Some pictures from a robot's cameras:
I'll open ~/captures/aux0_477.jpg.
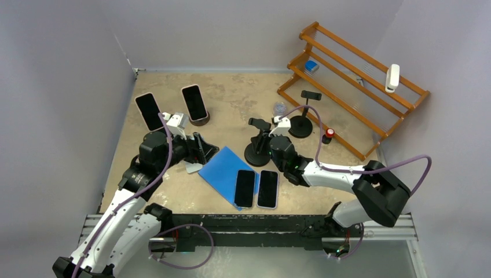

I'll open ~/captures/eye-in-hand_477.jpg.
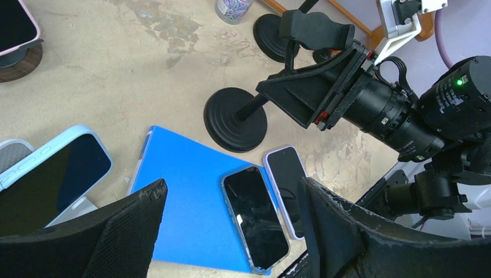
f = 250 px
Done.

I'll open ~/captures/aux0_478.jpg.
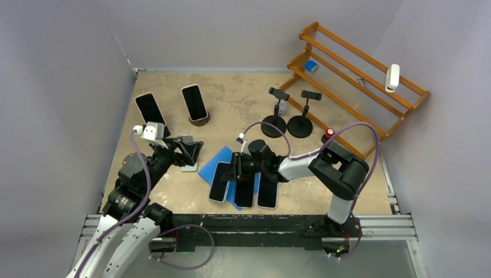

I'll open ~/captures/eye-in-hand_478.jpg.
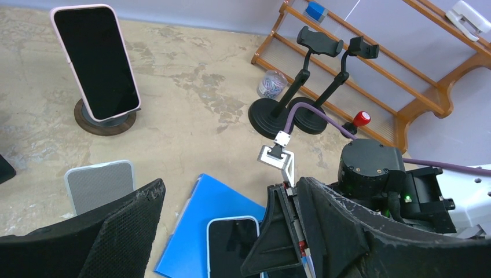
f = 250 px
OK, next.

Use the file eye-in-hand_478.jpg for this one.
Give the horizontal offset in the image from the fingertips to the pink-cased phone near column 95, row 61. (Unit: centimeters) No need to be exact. Left 20 centimeters
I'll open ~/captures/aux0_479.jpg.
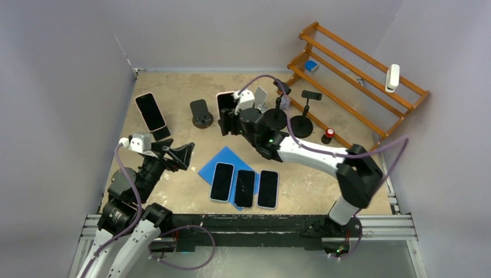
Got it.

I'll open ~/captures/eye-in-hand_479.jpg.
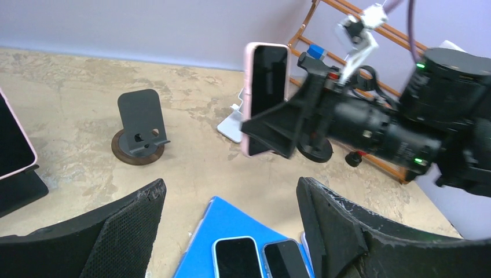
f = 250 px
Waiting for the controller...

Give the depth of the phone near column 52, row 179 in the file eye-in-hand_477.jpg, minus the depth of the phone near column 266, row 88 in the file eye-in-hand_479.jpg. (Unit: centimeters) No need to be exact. -13 centimeters
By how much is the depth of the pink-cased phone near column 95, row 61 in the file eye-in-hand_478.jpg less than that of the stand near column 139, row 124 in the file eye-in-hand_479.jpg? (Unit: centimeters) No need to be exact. 8 centimeters
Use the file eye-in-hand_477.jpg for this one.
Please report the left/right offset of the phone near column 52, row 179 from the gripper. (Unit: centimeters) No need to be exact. Left 15 centimeters
